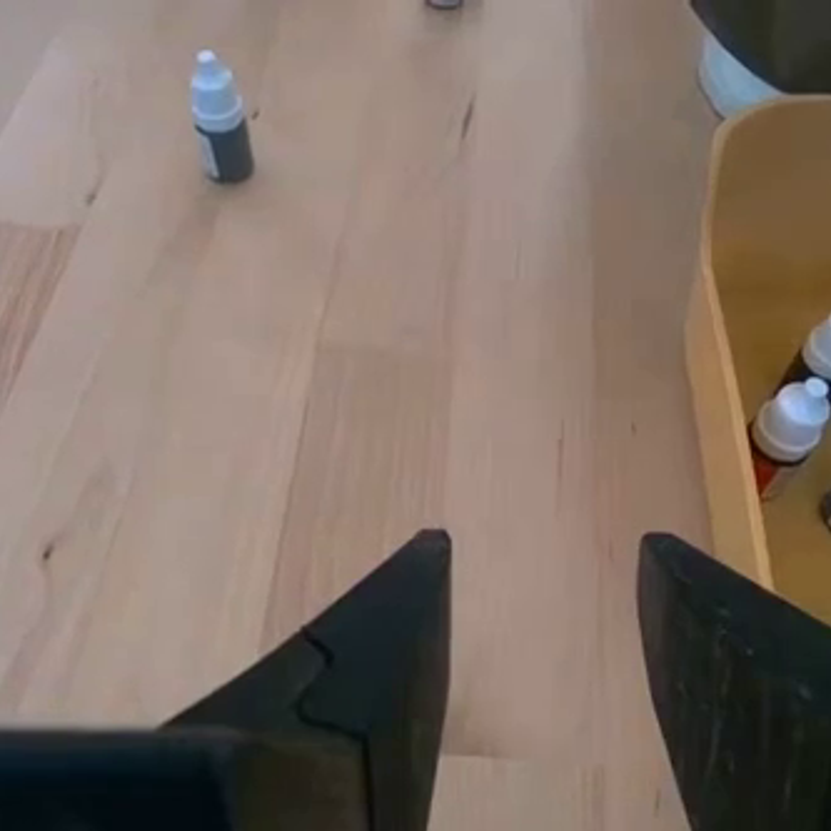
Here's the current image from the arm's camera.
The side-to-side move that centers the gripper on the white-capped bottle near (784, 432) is 72 millimetres right.
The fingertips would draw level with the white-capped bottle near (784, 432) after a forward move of 111 millimetres.
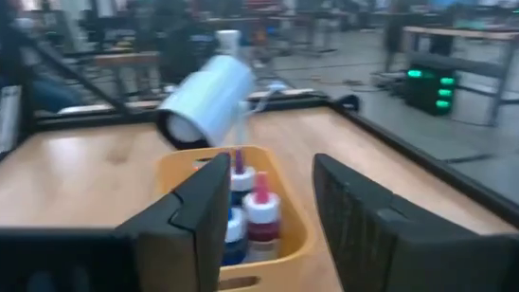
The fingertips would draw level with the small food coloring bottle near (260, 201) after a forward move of 112 millimetres.
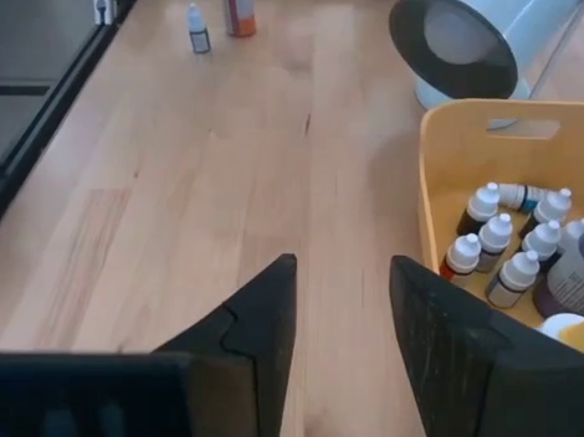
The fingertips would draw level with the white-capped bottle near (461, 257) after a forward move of 108 millimetres.
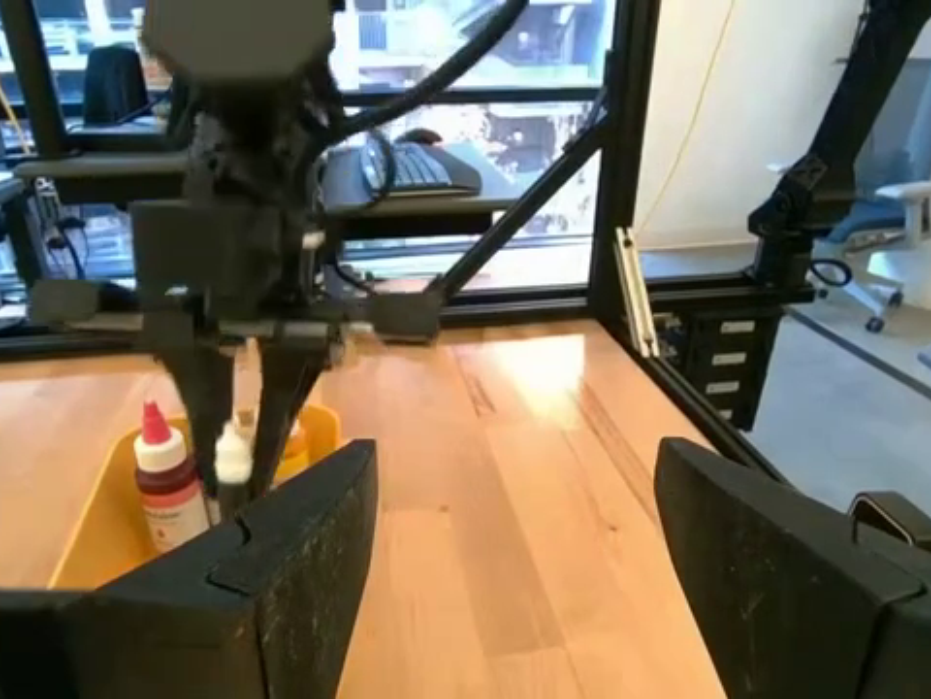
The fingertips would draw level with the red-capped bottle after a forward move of 218 millimetres.
